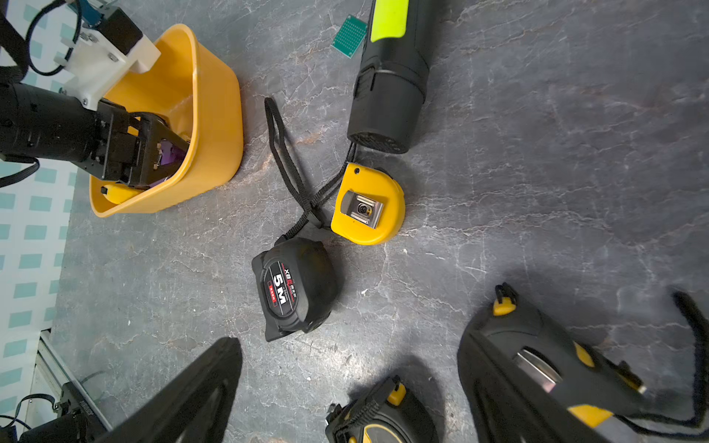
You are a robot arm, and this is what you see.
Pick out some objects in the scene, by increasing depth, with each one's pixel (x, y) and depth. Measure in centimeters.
black flashlight: [390, 87]; 15.8 cm
black tape measure: [389, 413]; 15.9 cm
yellow tape measure: [370, 208]; 18.5 cm
black tape measure: [298, 287]; 18.7 cm
green perforated board: [353, 30]; 23.6 cm
yellow plastic bin: [198, 95]; 23.7 cm

